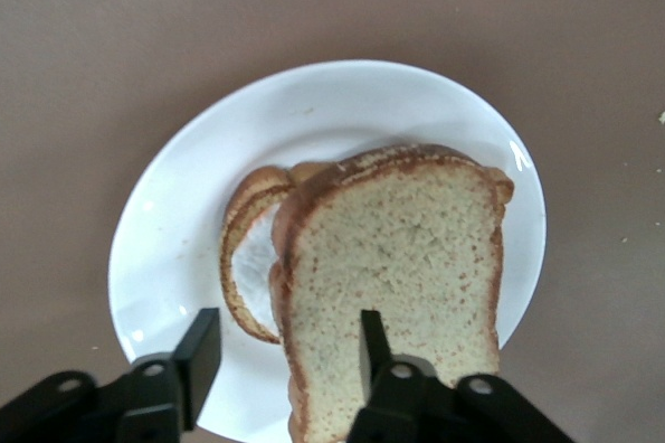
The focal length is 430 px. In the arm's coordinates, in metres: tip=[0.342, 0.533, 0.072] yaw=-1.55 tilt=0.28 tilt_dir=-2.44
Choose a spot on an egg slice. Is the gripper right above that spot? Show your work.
Egg slice: at (254, 242)
Spot straight below the gripper: (288, 309)
Error right in the image ≈ -0.011 m
Error up in the image ≈ 0.016 m
Image right, in the arm's axes = (cos(yaw), sin(yaw)) = (cos(-1.55), sin(-1.55)) = (0.021, -1.000)
Image up, in the arm's axes = (-sin(yaw), cos(yaw)) = (1.000, 0.021)
Move = error right × image right + error up × image up = -0.011 × (0.021, -1.000) + 0.016 × (1.000, 0.021) = (0.016, 0.011) m
Goal = tip + move = (0.342, 0.533) + (0.016, 0.011) = (0.358, 0.544) m
Distance to move = √(0.016² + 0.011²) = 0.019 m
Lined up (within 0.02 m)? 0.019 < 0.02, so yes
